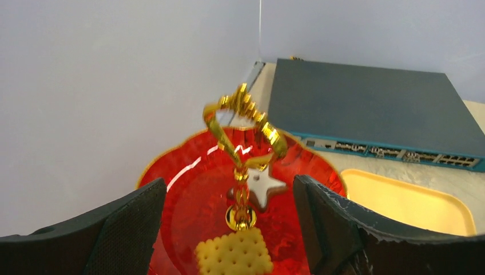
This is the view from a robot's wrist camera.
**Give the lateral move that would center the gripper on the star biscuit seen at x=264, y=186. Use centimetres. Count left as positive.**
-2.2

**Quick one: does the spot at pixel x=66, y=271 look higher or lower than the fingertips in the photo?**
lower

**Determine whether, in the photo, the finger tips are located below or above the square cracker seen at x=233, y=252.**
above

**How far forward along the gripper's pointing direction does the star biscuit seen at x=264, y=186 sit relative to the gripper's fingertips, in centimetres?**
2.4

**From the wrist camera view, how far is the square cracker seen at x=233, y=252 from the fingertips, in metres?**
0.050

